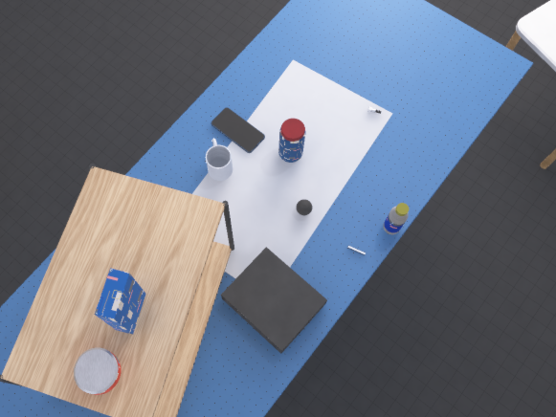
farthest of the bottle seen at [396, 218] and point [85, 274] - The bottle seen at [396, 218].
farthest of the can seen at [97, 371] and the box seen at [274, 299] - The box.
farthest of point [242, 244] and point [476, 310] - Point [476, 310].
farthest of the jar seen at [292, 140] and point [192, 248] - The jar seen at [292, 140].
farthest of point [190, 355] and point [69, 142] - Point [69, 142].
